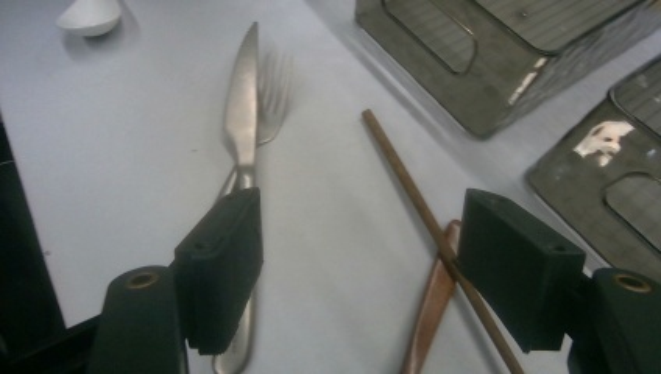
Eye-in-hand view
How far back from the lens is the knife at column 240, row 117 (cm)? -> 21.9cm
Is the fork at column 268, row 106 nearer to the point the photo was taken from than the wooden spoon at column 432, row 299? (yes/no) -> no
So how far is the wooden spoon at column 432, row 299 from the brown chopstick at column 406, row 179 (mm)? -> 72mm
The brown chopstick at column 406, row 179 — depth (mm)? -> 210mm
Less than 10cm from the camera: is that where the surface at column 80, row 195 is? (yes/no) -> no
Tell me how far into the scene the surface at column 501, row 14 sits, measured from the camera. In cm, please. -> 28.9cm
